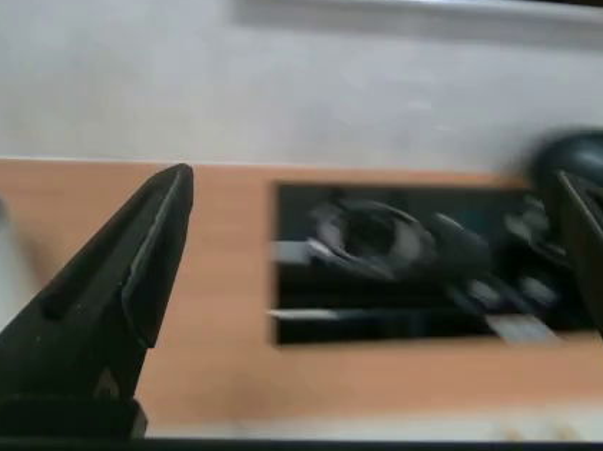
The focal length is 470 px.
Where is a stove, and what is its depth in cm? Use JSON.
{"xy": [404, 264], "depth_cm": 71.0}
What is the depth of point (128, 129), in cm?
86.3
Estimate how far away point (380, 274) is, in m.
0.69
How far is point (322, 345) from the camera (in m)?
0.57
